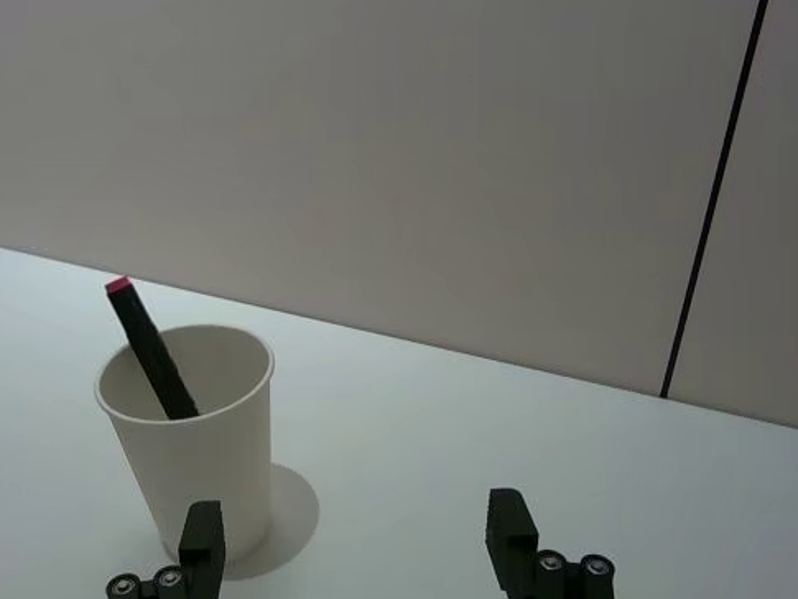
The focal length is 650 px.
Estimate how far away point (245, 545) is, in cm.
36.2
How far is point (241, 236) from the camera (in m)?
0.578
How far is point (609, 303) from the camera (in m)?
0.456
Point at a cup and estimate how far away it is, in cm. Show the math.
Pixel: (208, 456)
Edge pixels: (119, 439), (268, 444)
Apparent size = √((268 - 119)² + (444 - 439)²) = 149 px
Real size ≈ 7.4 cm
Distance = focal length · real size / apparent size = 650 · 7.4 / 149 = 32.3 cm
